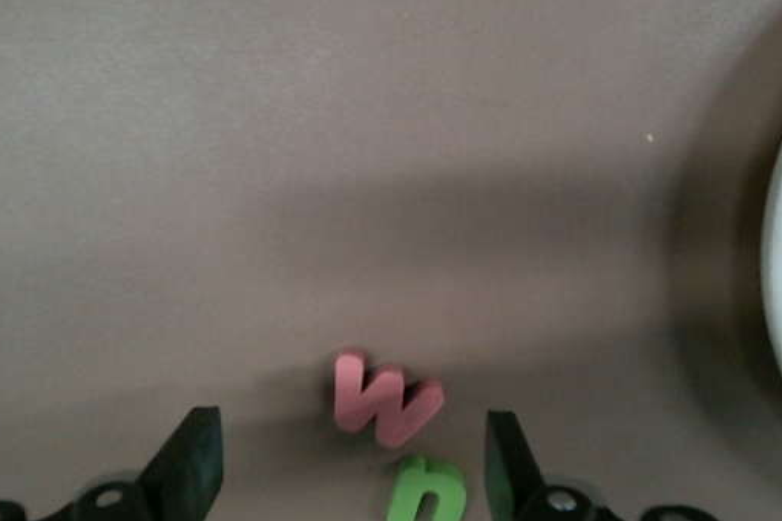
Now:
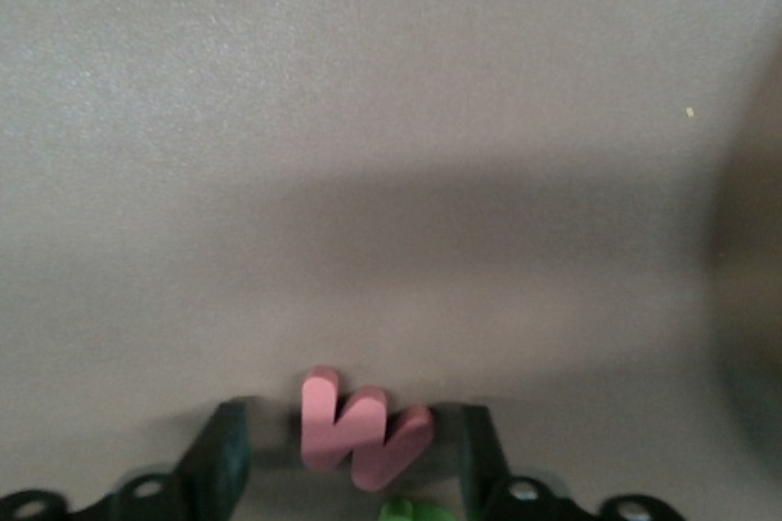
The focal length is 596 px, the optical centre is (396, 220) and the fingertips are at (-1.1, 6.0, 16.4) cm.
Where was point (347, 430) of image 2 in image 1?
[371, 398]
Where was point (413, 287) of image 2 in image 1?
[425, 281]
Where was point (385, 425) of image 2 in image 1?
[403, 394]
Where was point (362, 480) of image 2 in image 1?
[384, 438]
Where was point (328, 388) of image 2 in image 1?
[357, 364]
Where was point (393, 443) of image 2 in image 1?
[409, 409]
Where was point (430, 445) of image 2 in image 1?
[440, 410]
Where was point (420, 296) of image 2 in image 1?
[432, 288]
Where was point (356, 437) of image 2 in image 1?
[379, 404]
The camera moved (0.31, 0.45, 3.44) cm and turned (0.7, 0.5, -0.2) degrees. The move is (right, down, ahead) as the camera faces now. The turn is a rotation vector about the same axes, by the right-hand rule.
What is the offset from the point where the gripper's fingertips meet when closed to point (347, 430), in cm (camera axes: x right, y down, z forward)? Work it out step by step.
Same point in image 1: (371, 398)
Lens distortion: small
With the camera's turn undone = (371, 398) rotated by (-0.7, -0.5, 0.2) degrees = (365, 406)
Parallax in y = 406 - 430 = -24 px
Pixels from centre = 406 - 220 = 186 px
Depth = (focal length * move down - pixels from centre * move ahead) / parallax = (596 * 0.45 - 186 * 3.44) / (-24) = (268.2 - 639.84) / (-24) = -371.64 / (-24) = 15.5 cm
Right of the camera = (x - centre x) * depth / focal length = (347 - 396) * 15.5 / 596 = -1.3 cm
Down from the camera = (y - centre y) * depth / focal length = (430 - 220) * 15.5 / 596 = 5.5 cm
From the fingertips = (right, down, depth) - fingertips = (-1.3, 5.5, 15.5) - (-1.1, 6.0, 16.4) = (-0.2, -0.5, -0.9) cm
Is that point where the fingertips would close? yes
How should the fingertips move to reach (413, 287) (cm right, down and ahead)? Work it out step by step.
Same point in image 1: (425, 281)
Lens distortion: small
With the camera's turn undone = (425, 281) rotated by (-0.7, -0.5, 0.2) degrees = (420, 288)
Parallax in x = 420 - 413 = 7 px, too small to triangulate
Estimated depth ~ 15.3 cm
Right of the camera = (x - centre x) * depth / focal length = (413 - 396) * 15.3 / 596 = 0.4 cm
Down from the camera = (y - centre y) * depth / focal length = (287 - 220) * 15.3 / 596 = 1.7 cm
From the fingertips = (right, down, depth) - fingertips = (0.4, 1.7, 15.3) - (-1.1, 6.0, 16.4) = (1.5, -4.3, -1.1) cm
Is that point where the fingertips would close? no
